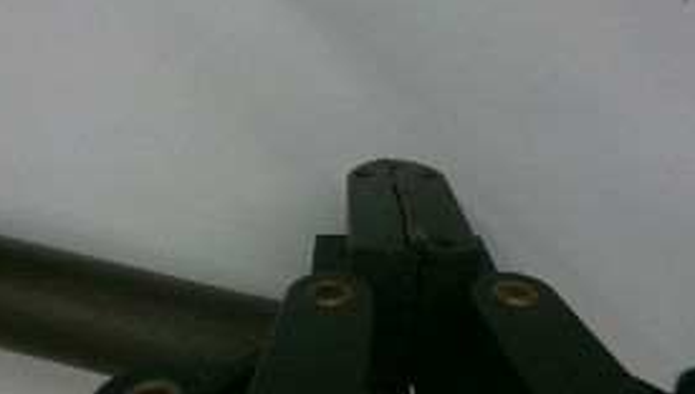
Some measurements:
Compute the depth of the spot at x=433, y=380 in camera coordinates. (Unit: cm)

7.8 centimetres, roughly.

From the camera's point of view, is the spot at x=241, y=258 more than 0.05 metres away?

yes

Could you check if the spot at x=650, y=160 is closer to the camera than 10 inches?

yes

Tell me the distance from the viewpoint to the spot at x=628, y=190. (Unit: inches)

Close to 5.0 inches.

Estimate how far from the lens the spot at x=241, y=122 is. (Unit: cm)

It's about 12.3 centimetres away.

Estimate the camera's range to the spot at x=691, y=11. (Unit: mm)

Maybe 143 millimetres.

